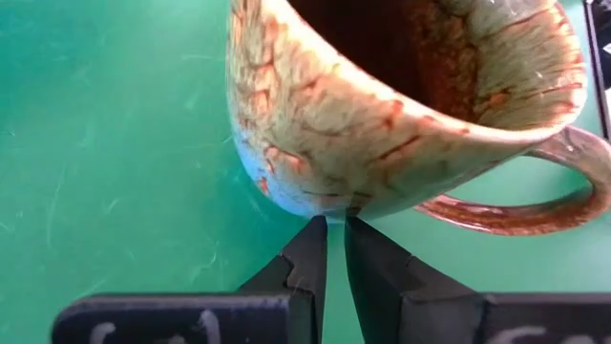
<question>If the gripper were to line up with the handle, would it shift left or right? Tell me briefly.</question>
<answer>Hmm, right.</answer>
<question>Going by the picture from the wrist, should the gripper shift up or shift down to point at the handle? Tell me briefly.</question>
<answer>The answer is up.</answer>
